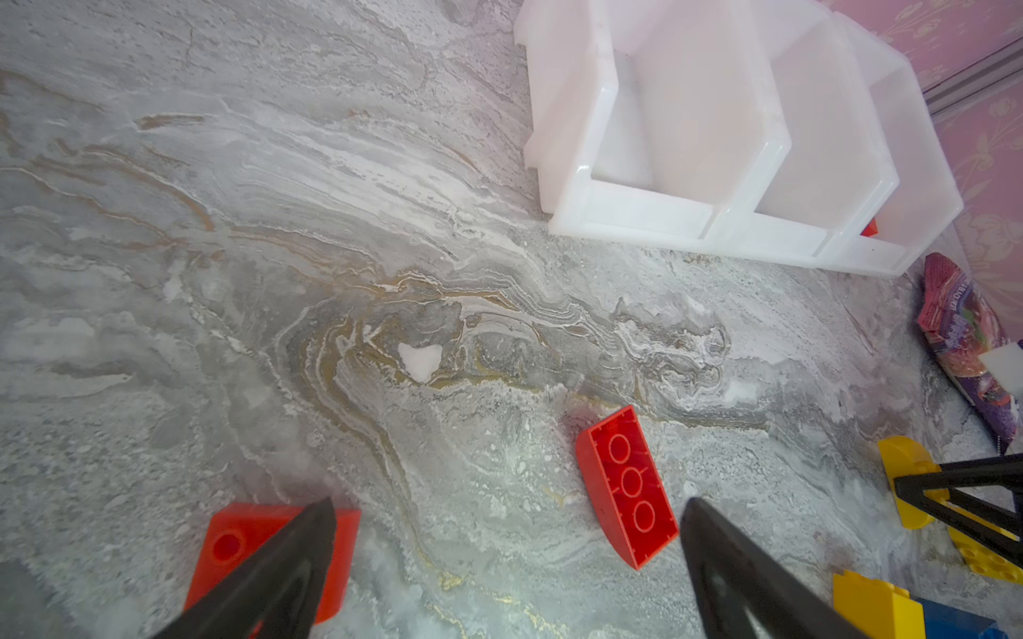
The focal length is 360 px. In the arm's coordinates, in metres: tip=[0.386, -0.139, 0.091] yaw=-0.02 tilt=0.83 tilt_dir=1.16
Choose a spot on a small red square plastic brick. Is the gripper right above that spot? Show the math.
Small red square plastic brick: at (613, 451)
Where the gripper would land: (435, 481)
Gap right in the image ≈ 0.090 m
Gap up in the image ≈ 0.010 m
Image right, in the arm's axes = (cos(yaw), sin(yaw)) = (cos(-0.02), sin(-0.02)) = (1.000, -0.020)
Image up, in the arm's axes = (-sin(yaw), cos(yaw)) = (0.020, 1.000)
Move = gap right × image right + gap up × image up = 0.090 × (1.000, -0.020) + 0.010 × (0.020, 1.000) = (0.090, 0.008) m
Goal = tip + move = (0.386, -0.139) + (0.090, 0.008) = (0.476, -0.131) m
Distance to move = √(0.090² + 0.008²) = 0.090 m
Lined up (within 0.02 m)? 0.090 ≥ 0.02, so no
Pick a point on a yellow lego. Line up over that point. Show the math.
Yellow lego: at (875, 604)
Where the gripper would land: (435, 481)
Gap right in the image ≈ 0.278 m
Gap up in the image ≈ -0.079 m
Image right, in the arm's axes = (cos(yaw), sin(yaw)) = (cos(-0.02), sin(-0.02)) = (1.000, -0.020)
Image up, in the arm's axes = (-sin(yaw), cos(yaw)) = (0.020, 1.000)
Move = gap right × image right + gap up × image up = 0.278 × (1.000, -0.020) + (-0.079) × (0.020, 1.000) = (0.276, -0.085) m
Goal = tip + move = (0.386, -0.139) + (0.276, -0.085) = (0.662, -0.224) m
Distance to move = √(0.276² + (-0.085)²) = 0.289 m
Lined up to begin with (within 0.02 m)? 0.289 ≥ 0.02, so no
